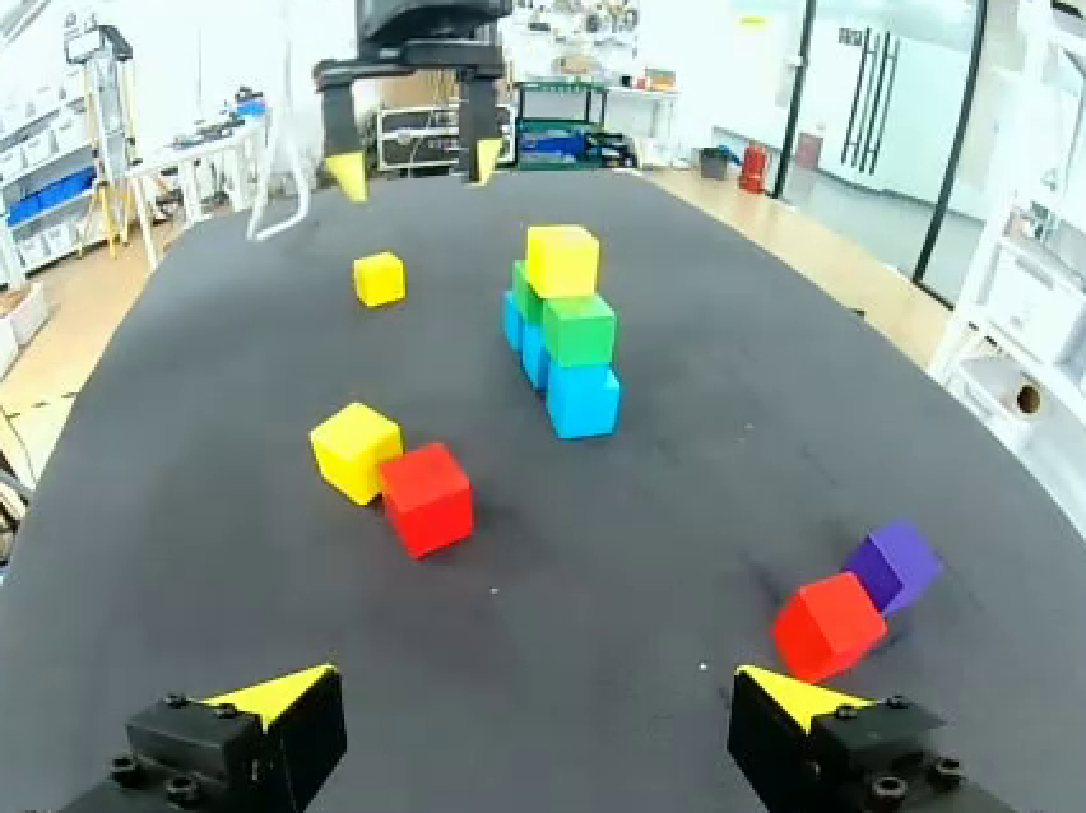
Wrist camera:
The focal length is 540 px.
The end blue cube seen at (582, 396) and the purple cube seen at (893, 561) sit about 0.166 m from each other.
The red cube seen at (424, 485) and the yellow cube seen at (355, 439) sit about 0.044 m from each other.
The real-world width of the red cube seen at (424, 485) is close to 0.034 m.
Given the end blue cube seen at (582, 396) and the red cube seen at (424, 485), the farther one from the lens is the end blue cube.
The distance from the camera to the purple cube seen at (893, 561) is 0.196 m.
